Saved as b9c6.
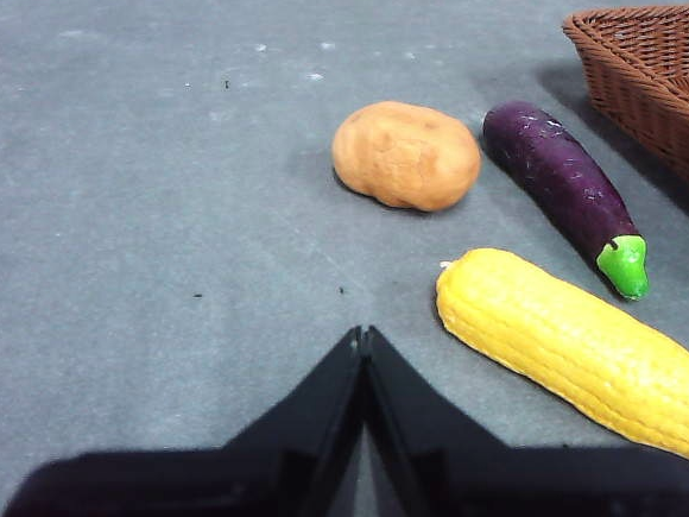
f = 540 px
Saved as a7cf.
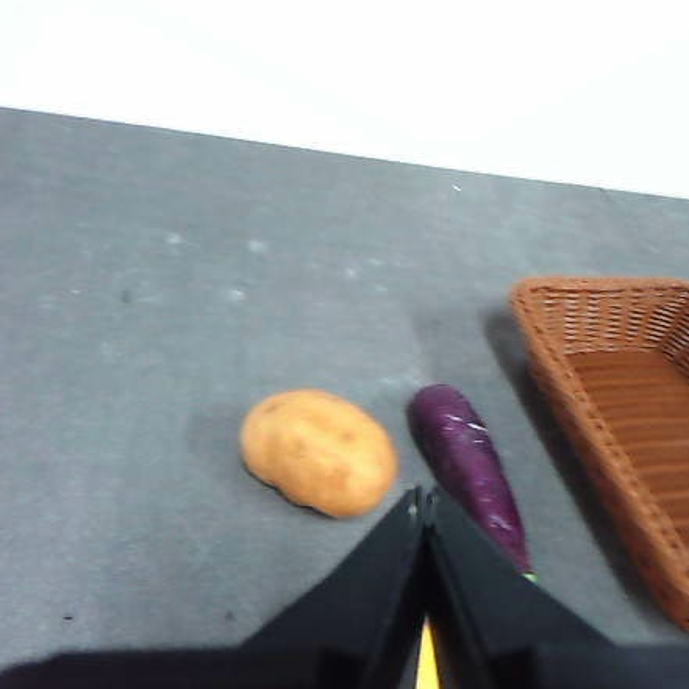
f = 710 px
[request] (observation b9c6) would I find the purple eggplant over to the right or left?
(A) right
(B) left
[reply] (A)
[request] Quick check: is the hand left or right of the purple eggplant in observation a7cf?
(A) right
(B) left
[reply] (B)
